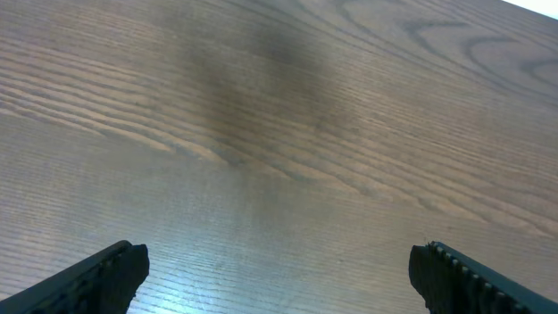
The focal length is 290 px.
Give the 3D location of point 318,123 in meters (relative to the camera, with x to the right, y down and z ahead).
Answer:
(0.048, -0.041, 0.357)

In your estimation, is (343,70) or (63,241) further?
(343,70)

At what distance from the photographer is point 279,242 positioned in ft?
1.06

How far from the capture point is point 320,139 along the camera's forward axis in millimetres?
354

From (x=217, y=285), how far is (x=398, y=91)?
1.077 feet

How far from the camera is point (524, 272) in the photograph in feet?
1.22

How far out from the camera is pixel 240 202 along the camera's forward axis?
0.32 metres

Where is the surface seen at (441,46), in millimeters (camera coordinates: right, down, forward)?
(234, -159, 413)

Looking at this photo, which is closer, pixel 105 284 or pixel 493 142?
pixel 105 284

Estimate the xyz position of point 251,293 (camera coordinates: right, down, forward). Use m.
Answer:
(-0.030, 0.147, 0.310)

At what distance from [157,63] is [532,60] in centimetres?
54.3

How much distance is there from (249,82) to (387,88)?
184 millimetres

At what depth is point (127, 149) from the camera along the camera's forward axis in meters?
0.31

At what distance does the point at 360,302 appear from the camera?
0.33 m

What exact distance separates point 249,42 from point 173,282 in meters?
0.29

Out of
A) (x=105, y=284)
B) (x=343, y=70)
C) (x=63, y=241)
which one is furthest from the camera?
(x=343, y=70)

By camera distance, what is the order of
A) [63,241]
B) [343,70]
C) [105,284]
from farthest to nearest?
[343,70] → [63,241] → [105,284]

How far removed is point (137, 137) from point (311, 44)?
240 mm

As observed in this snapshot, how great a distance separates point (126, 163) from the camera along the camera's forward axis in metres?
0.31

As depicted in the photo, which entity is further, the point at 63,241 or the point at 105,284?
the point at 63,241

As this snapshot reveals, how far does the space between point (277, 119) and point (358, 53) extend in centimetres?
14.8

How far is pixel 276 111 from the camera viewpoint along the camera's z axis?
35.0 cm

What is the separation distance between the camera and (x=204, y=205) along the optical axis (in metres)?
0.32
